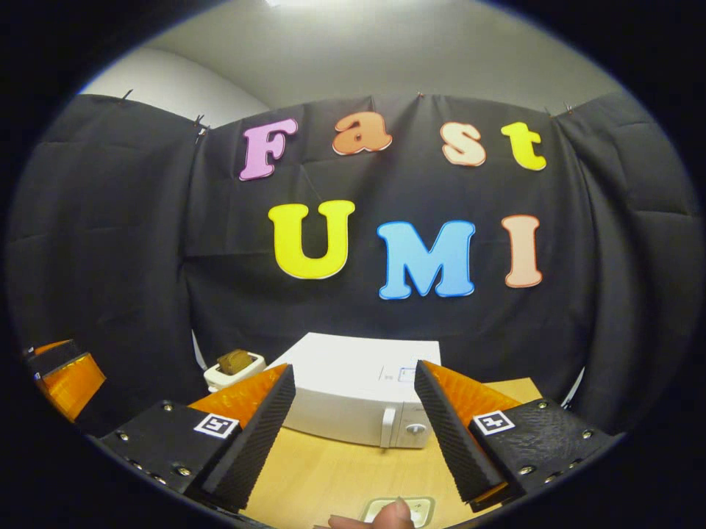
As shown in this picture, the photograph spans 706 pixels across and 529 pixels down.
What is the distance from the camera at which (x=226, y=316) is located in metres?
0.865

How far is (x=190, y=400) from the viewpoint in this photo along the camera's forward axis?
2.459ft

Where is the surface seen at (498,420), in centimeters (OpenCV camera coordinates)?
(5.7, 6.8, 5.8)

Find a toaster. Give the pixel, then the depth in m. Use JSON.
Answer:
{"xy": [218, 378], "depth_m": 0.508}

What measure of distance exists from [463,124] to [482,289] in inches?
28.31

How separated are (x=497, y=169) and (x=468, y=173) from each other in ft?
0.409

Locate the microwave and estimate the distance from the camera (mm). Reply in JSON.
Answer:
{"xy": [359, 393], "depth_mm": 393}

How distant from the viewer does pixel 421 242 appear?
0.761 meters

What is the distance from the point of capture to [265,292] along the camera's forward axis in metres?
0.851

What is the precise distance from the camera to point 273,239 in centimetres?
84.6

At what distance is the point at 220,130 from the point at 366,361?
131.9 centimetres

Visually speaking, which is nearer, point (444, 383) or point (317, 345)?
point (444, 383)

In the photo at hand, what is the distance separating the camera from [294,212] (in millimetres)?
835

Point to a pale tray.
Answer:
[418, 513]

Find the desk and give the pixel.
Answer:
[322, 478]

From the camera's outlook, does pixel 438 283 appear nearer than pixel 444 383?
No

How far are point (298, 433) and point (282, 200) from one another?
2.917ft

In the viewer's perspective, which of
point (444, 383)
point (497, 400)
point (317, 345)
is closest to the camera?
point (497, 400)

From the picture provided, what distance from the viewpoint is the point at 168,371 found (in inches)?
28.04

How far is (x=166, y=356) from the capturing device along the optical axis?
721 mm

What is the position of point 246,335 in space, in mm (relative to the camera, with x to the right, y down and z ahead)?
(-442, 332, 864)
